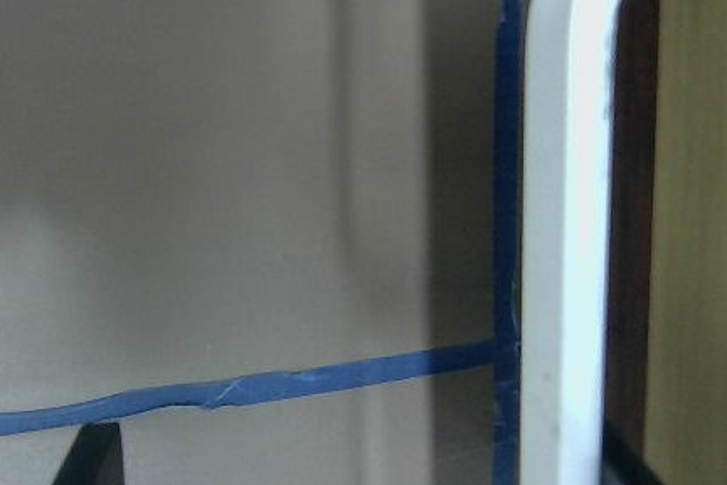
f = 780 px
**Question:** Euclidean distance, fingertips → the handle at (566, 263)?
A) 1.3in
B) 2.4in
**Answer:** B) 2.4in

